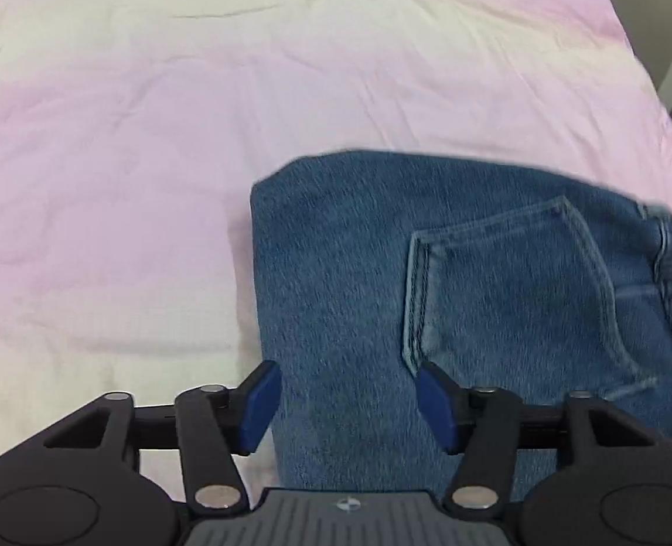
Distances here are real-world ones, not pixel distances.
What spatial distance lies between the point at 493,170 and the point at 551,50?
19.26 inches

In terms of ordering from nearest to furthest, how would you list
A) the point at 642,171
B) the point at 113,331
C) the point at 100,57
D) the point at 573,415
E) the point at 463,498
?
the point at 463,498
the point at 573,415
the point at 113,331
the point at 100,57
the point at 642,171

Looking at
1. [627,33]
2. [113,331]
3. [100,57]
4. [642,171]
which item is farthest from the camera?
[627,33]

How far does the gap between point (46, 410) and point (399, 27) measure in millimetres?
520

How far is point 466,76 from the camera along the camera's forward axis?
1.436 ft

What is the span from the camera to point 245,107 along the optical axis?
13.14 inches

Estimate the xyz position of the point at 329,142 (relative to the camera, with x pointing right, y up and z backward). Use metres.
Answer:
(-0.005, 0.102, -0.329)

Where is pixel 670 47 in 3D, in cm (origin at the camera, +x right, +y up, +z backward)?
(104.7, 70.4, -91.8)

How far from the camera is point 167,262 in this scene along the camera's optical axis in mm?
244

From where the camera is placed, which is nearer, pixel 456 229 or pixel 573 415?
pixel 573 415

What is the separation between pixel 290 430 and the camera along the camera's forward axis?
194 millimetres

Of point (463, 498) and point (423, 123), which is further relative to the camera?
point (423, 123)

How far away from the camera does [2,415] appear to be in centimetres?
17.0

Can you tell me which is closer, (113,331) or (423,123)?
(113,331)

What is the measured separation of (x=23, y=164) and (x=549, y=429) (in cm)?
35.3

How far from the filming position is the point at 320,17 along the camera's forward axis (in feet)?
1.442

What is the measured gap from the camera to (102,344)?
8.15 inches

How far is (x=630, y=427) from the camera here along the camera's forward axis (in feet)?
0.237

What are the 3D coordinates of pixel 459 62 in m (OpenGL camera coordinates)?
(0.143, 0.245, -0.451)

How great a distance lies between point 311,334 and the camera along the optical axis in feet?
0.706

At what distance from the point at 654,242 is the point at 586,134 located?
9.62 inches

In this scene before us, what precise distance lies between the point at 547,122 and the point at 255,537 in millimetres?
494

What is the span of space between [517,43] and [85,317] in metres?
0.630
